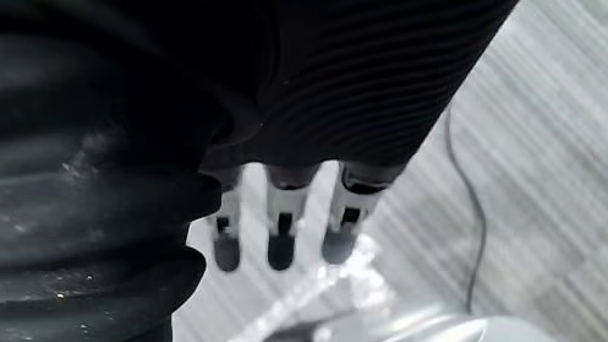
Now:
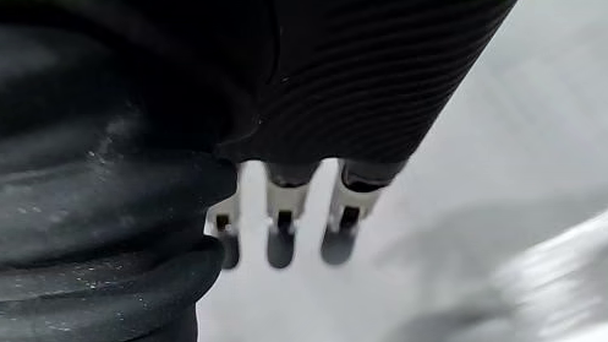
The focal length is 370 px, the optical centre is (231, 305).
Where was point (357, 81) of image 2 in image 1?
on the gripper
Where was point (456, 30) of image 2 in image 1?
on the gripper
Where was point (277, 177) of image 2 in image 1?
on the gripper
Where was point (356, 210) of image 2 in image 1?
on the gripper
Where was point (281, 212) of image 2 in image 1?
on the gripper
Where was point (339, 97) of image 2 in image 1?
on the gripper
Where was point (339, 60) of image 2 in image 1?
on the gripper
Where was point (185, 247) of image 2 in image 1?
on the gripper
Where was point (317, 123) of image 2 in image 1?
on the gripper
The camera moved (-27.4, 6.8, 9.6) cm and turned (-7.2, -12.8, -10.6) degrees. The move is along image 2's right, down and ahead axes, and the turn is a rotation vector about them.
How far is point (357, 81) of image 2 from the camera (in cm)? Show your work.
Same point in image 1: it moves with the camera, so can't triangulate
Estimated depth ≈ 7.0 cm
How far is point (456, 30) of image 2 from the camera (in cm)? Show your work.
Same point in image 1: it moves with the camera, so can't triangulate
Estimated depth ≈ 6.3 cm
